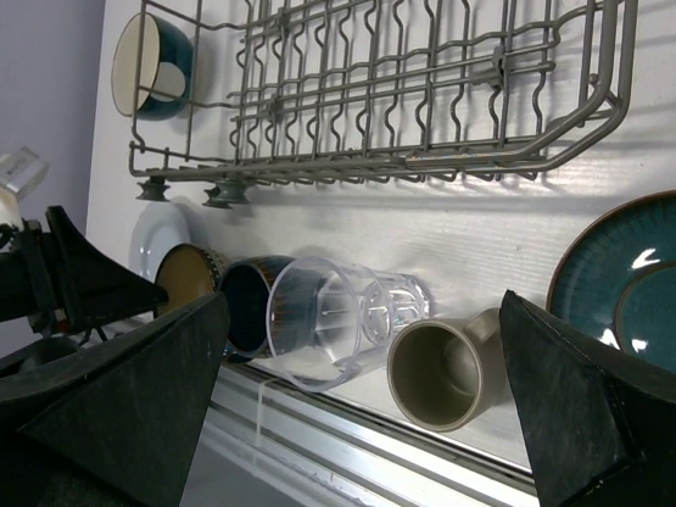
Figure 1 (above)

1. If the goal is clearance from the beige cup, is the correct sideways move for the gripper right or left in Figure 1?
left
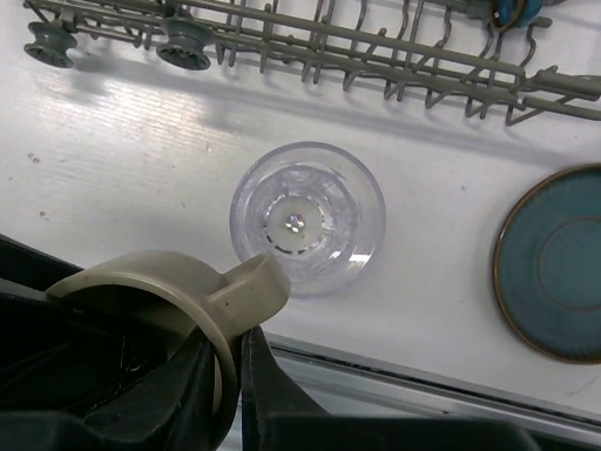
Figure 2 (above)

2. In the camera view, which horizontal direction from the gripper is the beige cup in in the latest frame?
left
